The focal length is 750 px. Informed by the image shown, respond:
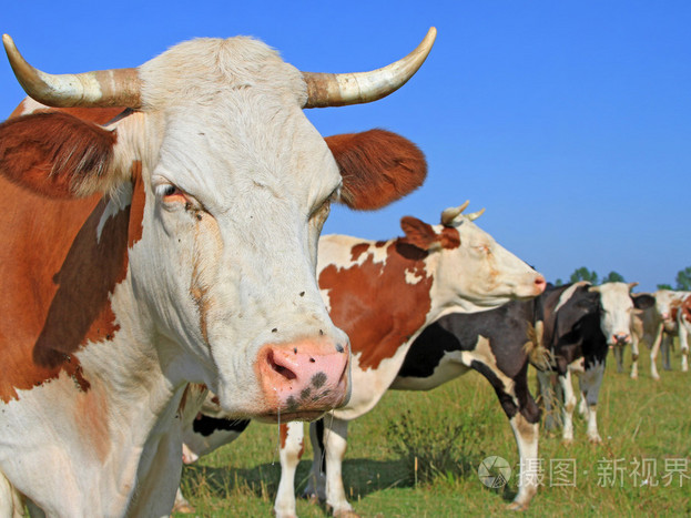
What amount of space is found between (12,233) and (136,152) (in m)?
0.76

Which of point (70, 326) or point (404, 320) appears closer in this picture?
point (70, 326)

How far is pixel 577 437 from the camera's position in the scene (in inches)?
391

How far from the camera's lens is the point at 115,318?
106 inches

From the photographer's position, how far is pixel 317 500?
291 inches

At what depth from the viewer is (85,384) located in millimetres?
2776

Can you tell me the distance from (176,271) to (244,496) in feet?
16.3

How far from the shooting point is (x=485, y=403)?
9925 mm

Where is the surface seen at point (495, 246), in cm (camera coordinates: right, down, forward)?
(151, -12, 759)

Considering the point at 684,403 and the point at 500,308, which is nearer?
the point at 500,308

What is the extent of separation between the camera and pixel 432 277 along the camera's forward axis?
742 cm

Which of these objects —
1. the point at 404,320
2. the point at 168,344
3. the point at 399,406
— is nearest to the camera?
the point at 168,344

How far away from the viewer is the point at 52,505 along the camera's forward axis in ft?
8.78

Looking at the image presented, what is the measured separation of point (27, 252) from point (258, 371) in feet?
4.62

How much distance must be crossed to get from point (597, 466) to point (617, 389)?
879 cm

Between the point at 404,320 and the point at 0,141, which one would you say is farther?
the point at 404,320

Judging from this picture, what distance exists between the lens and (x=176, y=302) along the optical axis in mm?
2323

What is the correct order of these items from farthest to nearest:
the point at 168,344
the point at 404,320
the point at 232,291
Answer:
the point at 404,320
the point at 168,344
the point at 232,291

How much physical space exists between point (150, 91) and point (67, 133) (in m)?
0.30

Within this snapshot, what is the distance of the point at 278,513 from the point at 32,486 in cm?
381

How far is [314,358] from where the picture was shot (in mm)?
1898

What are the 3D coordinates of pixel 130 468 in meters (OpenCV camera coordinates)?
(-0.80, 0.78, 2.76)

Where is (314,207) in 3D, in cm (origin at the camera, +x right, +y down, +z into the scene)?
(-10, -16, 234)
